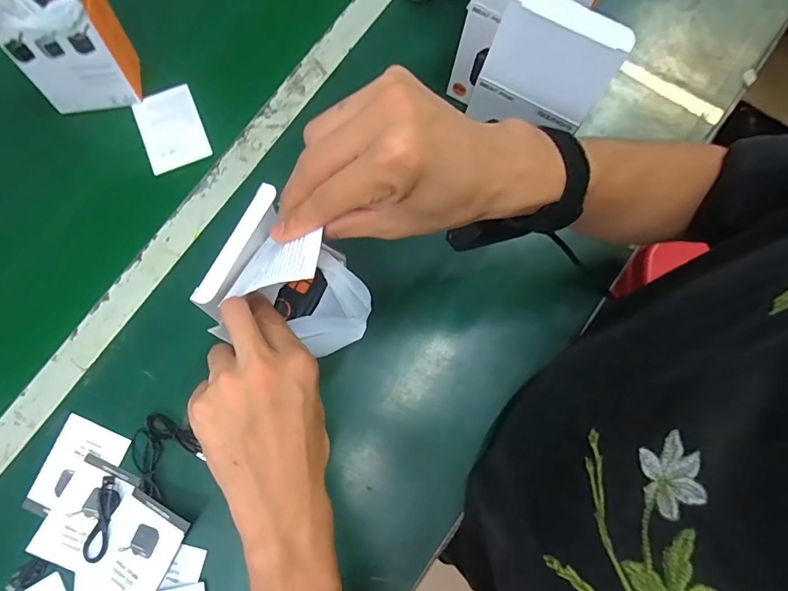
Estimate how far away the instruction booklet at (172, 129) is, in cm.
52.2
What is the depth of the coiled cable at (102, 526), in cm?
42.5
